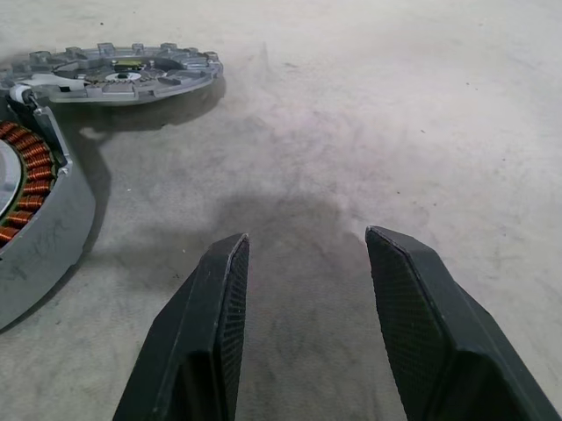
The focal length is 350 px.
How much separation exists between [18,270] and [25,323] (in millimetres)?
22

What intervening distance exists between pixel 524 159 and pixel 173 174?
157 mm

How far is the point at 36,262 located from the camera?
0.098m

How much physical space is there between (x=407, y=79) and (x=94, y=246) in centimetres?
17.9

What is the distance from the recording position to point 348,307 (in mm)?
111

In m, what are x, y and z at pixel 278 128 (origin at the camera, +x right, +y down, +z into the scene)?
(0.002, -0.039, 0.167)

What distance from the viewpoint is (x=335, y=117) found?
0.174m

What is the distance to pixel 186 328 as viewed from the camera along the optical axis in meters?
0.061

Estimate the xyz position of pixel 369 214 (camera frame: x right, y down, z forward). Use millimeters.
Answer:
(37, 1, 137)

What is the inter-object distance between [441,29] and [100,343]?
0.258m

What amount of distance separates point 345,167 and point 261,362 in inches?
3.51

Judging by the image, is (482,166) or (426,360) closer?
(426,360)

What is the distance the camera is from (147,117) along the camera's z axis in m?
0.168

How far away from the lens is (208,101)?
0.178 meters

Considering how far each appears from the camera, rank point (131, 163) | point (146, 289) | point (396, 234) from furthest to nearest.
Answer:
point (131, 163), point (146, 289), point (396, 234)

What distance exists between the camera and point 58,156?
4.78 inches

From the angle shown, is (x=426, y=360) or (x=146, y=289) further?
(x=146, y=289)

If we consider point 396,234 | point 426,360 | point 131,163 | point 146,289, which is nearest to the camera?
point 426,360

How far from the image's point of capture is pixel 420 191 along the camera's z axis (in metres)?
0.145

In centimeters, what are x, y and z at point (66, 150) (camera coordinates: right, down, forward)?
(-6.8, -2.0, 11.2)

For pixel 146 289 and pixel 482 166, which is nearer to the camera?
pixel 146 289

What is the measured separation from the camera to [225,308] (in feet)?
0.214

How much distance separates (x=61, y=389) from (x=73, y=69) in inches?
5.59
